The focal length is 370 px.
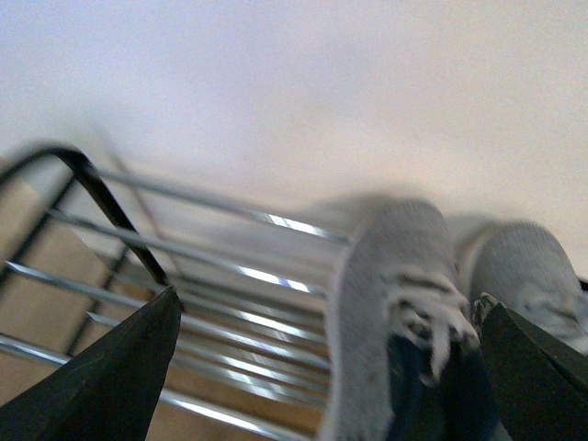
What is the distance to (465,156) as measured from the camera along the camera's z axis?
0.838 feet

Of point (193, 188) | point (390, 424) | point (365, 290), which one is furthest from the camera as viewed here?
point (193, 188)

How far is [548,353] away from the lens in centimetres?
7.5

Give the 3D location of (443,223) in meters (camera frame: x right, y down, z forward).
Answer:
(0.118, -0.002, 0.288)

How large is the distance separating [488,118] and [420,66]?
0.186ft

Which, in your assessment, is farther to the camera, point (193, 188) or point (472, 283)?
point (193, 188)

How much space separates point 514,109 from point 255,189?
212 mm

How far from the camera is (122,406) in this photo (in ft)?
0.249

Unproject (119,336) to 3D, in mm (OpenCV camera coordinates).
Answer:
(-37, 24, 78)

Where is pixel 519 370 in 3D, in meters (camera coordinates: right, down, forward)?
(0.051, 0.033, 0.082)

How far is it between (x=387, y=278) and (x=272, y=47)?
0.544 feet

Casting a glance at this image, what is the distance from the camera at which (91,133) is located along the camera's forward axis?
342 millimetres

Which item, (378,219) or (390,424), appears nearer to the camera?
(390,424)

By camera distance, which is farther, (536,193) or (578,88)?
(536,193)

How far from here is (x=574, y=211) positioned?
0.272 m

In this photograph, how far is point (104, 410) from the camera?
0.070 m

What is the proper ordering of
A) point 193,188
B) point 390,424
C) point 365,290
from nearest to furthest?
point 390,424 → point 365,290 → point 193,188

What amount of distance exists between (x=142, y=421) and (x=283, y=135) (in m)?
0.229

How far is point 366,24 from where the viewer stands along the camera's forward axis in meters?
0.200

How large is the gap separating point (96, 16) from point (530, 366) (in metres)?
0.295

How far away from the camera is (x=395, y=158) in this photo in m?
0.272

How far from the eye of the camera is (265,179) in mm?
327

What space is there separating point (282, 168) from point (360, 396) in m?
0.184
